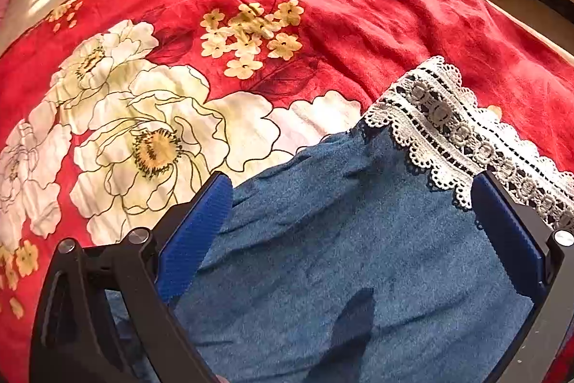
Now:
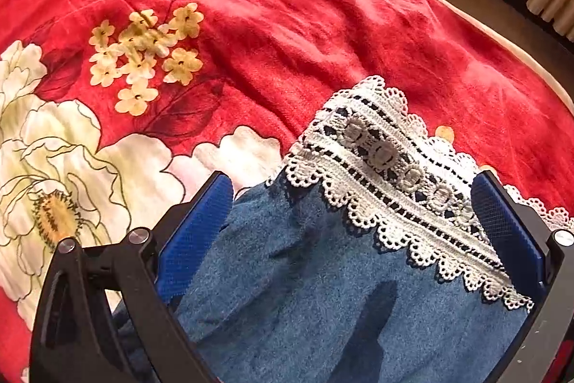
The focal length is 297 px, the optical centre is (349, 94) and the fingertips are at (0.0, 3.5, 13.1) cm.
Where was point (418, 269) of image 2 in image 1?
[461, 210]
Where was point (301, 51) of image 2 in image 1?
[381, 39]
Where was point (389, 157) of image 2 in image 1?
[445, 115]
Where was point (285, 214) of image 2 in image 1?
[360, 149]
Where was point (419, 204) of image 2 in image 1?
[466, 156]
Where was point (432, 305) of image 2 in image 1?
[470, 247]
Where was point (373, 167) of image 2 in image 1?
[432, 122]
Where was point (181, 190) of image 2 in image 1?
[277, 132]
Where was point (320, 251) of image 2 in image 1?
[384, 181]
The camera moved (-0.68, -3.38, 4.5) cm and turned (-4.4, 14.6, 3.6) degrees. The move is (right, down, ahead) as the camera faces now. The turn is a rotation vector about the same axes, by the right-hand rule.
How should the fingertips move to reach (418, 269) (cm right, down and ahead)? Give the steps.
Match in image 1: (461, 210)
Lens distortion: too large to triangulate
Depth by eye ≈ 12.4 cm
Right of the camera ≈ 3.3 cm
Down from the camera ≈ 8.5 cm
From the fingertips = (right, down, depth) - fingertips = (3.3, 8.5, 12.4) - (0.0, 3.5, 13.1) = (3.3, 5.0, -0.7) cm
Would the fingertips close on that exact spot? no
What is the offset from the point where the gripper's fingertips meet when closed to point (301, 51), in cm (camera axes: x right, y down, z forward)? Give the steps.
Match in image 1: (381, 39)
Lens distortion: small
Corrected for the turn = (381, 39) rotated by (4.4, -14.6, -3.6) degrees = (300, 15)
Disparity in y = 15 - 51 = -36 px
Pixels from centre = 15 - 94 = -79 px
Depth = (focal length × move down - pixels from centre × move ahead) / disparity = (297 × (-3.38) - (-79) × 4.5) / (-36) = (-1003.86 - (-355.5)) / (-36) = -648.36 / (-36) = 18.0 cm
Right of the camera = (x - centre x) × depth / focal length = (301 - 349) × 18.0 / 297 = -2.9 cm
Down from the camera = (y - centre y) × depth / focal length = (51 - 94) × 18.0 / 297 = -2.6 cm
From the fingertips = (right, down, depth) - fingertips = (-2.9, -2.6, 18.0) - (0.0, 3.5, 13.1) = (-2.9, -6.1, 4.9) cm
Would the fingertips close on that exact spot? no
